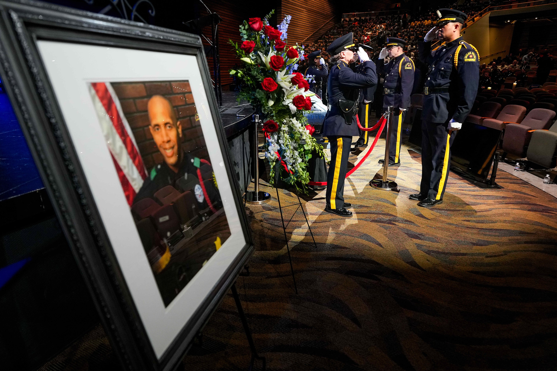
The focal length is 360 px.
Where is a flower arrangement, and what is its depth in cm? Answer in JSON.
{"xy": [278, 95], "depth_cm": 227.3}
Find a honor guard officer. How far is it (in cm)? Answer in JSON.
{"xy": [445, 101], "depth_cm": 326.1}
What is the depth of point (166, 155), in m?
1.091
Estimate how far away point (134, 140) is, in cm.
101.3
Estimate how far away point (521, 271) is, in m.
2.529
